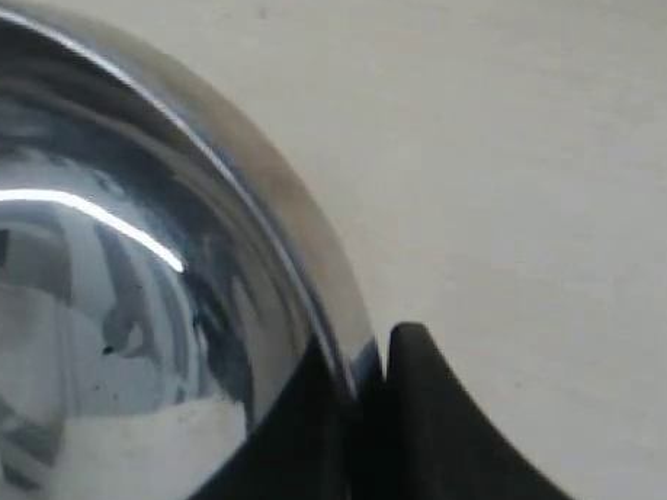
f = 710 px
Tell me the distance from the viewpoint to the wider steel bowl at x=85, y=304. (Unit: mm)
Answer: 144 mm
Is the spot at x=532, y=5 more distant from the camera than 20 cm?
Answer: no
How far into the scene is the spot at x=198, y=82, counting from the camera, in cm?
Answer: 17 cm
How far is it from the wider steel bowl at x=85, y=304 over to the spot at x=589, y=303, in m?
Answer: 0.10 m
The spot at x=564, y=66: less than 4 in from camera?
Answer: no
